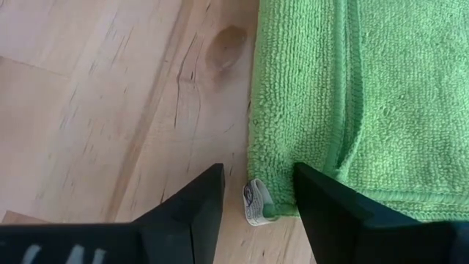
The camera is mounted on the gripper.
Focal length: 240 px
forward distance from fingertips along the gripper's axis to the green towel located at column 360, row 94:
2 centimetres
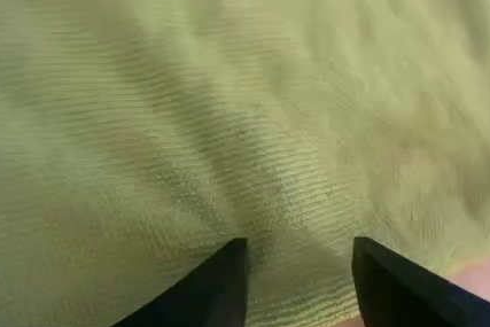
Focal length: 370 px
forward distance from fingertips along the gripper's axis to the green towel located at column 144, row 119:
2 centimetres
